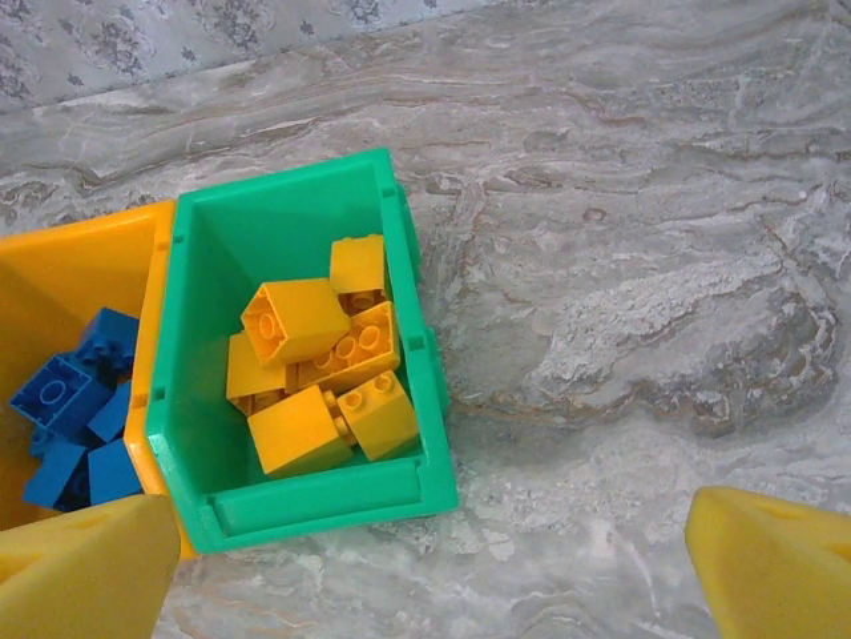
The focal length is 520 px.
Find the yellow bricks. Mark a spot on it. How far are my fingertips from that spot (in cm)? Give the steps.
Where the fingertips would meet: at (433, 516), depth: about 9.3 cm
Yellow bricks: at (299, 340), depth: about 24.7 cm
Ahead = object depth - fingertip depth = 24.7 - 9.3 = 15.4 cm
Right of the fingertips: about -6.2 cm
Down from the fingertips: about -2.6 cm
Total distance = sqrt(ahead^2 + right^2 + down^2) = sqrt(15.4^2 + (-6.2)^2 + (-2.6)^2) = 16.8 cm
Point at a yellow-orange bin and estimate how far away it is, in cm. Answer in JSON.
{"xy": [67, 266], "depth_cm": 30.0}
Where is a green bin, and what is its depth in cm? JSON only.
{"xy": [213, 266], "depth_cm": 28.5}
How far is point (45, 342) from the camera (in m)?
0.311
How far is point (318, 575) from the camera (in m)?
0.248
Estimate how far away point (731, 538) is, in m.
0.082
